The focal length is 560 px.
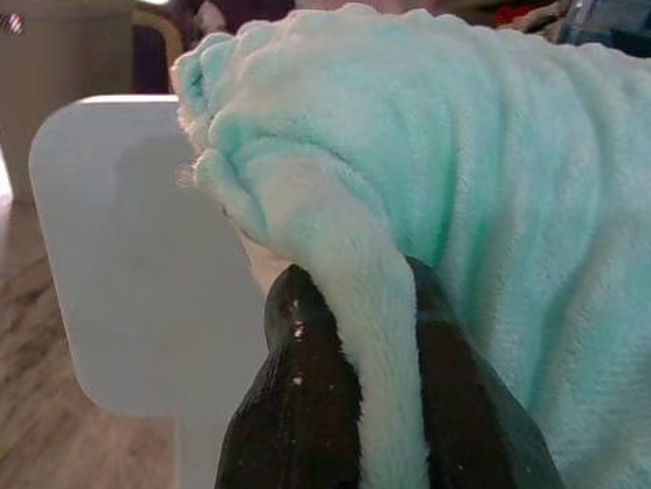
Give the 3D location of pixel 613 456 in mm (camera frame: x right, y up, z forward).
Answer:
(42, -31, 79)

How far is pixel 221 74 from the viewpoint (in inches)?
5.48

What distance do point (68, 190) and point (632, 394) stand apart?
0.950ft

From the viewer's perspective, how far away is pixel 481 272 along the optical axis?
0.10 metres

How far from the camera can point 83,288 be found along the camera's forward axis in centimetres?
32.2

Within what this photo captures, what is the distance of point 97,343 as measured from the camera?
13.26 inches

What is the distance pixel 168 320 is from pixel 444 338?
0.29 m

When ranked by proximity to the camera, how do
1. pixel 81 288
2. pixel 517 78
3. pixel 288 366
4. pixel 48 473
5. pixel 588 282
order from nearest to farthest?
pixel 288 366
pixel 588 282
pixel 517 78
pixel 81 288
pixel 48 473

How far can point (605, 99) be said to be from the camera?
0.12 metres

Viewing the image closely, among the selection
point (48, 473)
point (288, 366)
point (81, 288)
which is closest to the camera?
point (288, 366)

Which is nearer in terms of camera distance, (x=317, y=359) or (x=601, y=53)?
(x=317, y=359)

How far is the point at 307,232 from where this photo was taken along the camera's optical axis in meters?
0.07

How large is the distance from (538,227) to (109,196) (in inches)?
10.09

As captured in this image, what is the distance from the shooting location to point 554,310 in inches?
3.75

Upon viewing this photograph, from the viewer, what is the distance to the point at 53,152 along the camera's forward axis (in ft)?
0.96

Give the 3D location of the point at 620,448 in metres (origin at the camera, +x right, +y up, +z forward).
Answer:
(0.043, -0.030, 0.080)

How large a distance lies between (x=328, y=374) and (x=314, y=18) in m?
0.10

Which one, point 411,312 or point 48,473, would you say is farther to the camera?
point 48,473

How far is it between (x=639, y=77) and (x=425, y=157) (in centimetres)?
6.5

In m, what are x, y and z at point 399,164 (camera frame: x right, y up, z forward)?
(0.013, 0.014, 0.100)

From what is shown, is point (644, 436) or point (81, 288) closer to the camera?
point (644, 436)

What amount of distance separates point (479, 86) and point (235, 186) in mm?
55

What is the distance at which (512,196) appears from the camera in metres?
0.10
